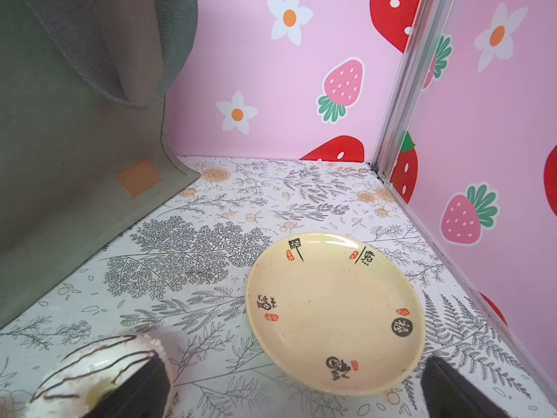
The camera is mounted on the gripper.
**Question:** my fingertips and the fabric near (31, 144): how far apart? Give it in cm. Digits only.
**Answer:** 24.3

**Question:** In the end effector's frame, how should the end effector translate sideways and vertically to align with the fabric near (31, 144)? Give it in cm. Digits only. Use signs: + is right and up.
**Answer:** -19.6, 5.0

